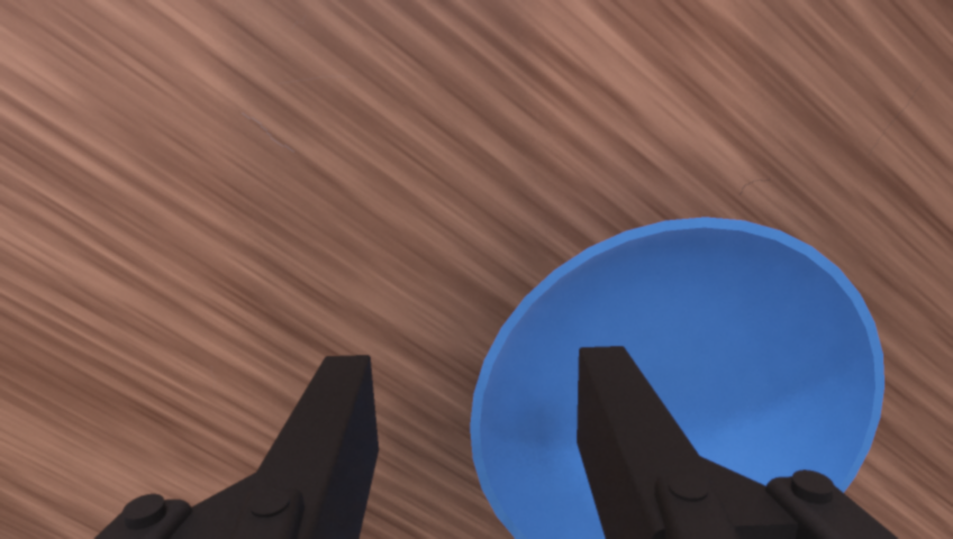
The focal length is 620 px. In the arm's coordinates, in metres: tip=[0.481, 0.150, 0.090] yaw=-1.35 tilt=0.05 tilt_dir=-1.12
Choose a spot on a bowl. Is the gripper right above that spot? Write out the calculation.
Bowl: at (705, 345)
Where the gripper would land: (459, 262)
Gap right in the image ~ 0.088 m
Gap up in the image ~ -0.034 m
Image right, in the arm's axes = (cos(yaw), sin(yaw)) = (cos(-1.35), sin(-1.35)) = (0.219, -0.976)
Image up, in the arm's axes = (-sin(yaw), cos(yaw)) = (0.976, 0.219)
Move = gap right * image right + gap up * image up = 0.088 * (0.219, -0.976) + (-0.034) * (0.976, 0.219) = (-0.014, -0.093) m
Target = tip + move = (0.481, 0.150) + (-0.014, -0.093) = (0.467, 0.057) m
Length of the move = sqrt((-0.014)**2 + (-0.093)**2) = 0.094 m
Lined up (within 0.02 m)? 0.094 >= 0.02, so no
